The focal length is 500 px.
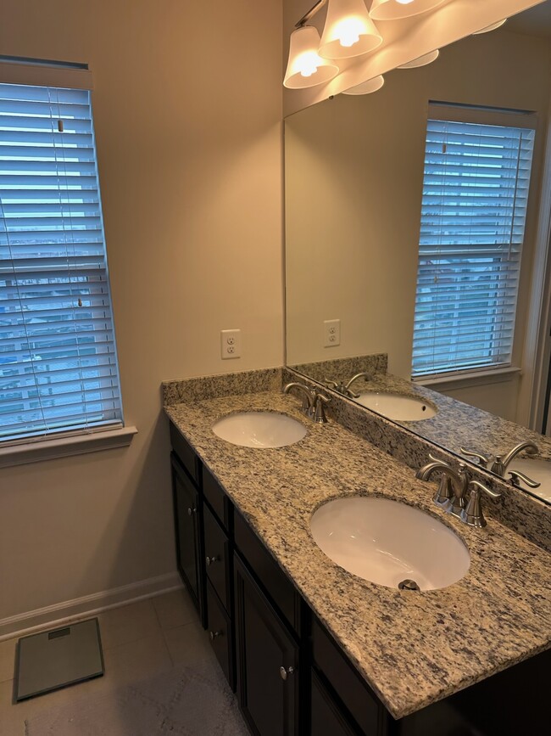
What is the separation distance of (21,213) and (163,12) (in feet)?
2.86

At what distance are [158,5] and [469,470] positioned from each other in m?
1.85

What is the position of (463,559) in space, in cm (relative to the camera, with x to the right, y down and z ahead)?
(42, 43, 113)

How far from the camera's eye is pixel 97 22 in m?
1.71

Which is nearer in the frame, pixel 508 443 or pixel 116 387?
pixel 508 443

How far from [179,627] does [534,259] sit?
192 centimetres

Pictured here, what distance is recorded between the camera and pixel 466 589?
1007mm

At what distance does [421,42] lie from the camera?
1.37m

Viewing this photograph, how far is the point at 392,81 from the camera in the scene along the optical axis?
1522mm

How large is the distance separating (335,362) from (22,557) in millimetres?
1487

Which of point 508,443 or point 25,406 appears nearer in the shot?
point 508,443

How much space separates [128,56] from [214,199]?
22.0 inches

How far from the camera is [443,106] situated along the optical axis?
135 cm

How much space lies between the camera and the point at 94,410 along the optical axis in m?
2.04

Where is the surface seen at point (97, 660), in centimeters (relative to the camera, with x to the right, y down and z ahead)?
(-68, 112, 194)

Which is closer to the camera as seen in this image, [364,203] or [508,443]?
[508,443]

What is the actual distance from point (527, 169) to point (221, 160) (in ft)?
3.95

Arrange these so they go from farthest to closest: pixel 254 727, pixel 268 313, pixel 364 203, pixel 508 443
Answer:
pixel 268 313 → pixel 364 203 → pixel 254 727 → pixel 508 443

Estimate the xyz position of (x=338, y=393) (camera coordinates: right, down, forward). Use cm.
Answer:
(25, 10, 198)

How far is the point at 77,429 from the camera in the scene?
6.63ft

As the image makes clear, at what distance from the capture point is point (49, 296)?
188 centimetres

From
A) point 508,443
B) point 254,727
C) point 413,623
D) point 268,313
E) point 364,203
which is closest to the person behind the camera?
point 413,623

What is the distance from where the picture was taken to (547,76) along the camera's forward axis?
43.2 inches
